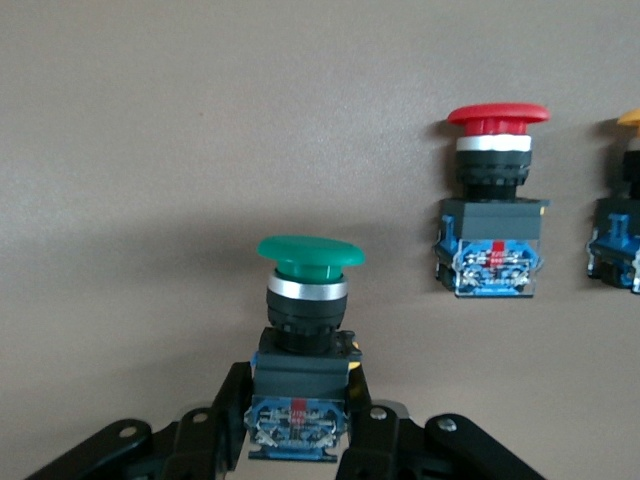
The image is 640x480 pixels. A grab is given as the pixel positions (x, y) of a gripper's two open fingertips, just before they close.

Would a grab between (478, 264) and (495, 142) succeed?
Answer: No

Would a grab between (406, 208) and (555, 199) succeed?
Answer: Yes

